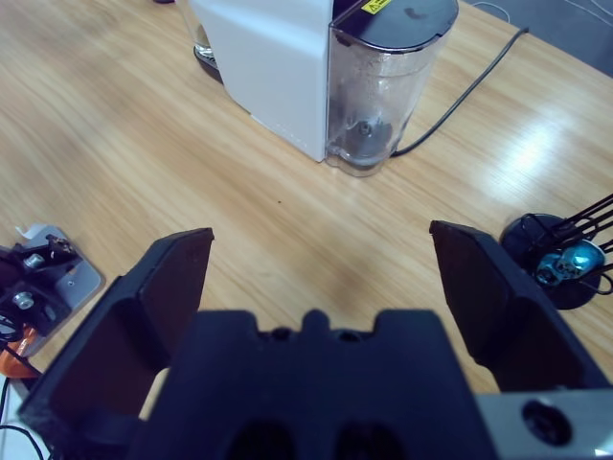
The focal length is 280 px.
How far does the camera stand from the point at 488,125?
0.39m

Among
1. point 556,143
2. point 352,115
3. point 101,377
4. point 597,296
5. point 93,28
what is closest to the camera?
point 101,377

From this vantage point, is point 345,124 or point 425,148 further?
point 425,148

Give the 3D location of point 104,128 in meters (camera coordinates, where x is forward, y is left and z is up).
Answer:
(0.389, 0.289, 0.158)

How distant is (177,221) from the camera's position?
34.0 centimetres

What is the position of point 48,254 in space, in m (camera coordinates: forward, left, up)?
(0.295, 0.280, -0.011)

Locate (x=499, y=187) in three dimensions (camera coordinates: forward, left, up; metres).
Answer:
(0.354, -0.231, 0.070)

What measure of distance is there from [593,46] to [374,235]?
2.26 meters

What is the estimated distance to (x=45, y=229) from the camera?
327mm

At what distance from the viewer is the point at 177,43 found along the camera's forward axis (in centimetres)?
44.9

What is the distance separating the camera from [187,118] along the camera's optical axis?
395 mm

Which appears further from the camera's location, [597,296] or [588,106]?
[588,106]

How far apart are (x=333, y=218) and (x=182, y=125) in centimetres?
24.9

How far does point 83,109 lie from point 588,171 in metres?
0.70

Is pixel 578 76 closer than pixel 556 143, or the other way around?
pixel 556 143

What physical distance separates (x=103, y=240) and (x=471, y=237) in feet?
1.25

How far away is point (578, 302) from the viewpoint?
0.975 ft

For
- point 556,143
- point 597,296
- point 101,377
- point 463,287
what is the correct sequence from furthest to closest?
point 556,143, point 597,296, point 463,287, point 101,377

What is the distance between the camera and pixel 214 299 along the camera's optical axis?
1.009 ft

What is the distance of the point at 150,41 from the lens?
1.478 feet

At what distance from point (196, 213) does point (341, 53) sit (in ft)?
0.76

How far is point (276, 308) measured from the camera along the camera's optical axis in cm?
30.4

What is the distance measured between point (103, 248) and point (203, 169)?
0.15 metres
